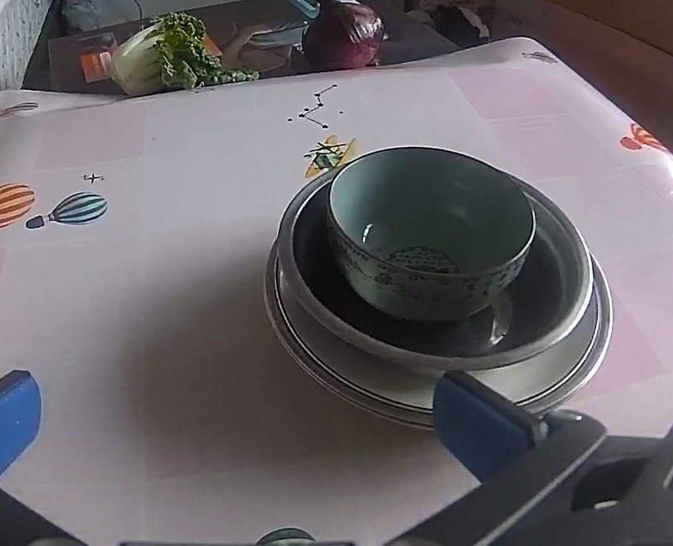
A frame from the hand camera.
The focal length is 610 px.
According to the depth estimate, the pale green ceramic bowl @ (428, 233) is 37.4 centimetres from the camera.
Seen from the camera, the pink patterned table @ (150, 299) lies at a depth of 37.3 centimetres.
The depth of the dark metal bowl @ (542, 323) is 30.5 centimetres.
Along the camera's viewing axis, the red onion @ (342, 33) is 68.6 centimetres out.
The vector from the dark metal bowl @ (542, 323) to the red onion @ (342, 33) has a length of 50.0 centimetres.
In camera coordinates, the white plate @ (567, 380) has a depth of 29.1 centimetres.
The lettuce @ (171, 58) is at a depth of 63.9 centimetres.
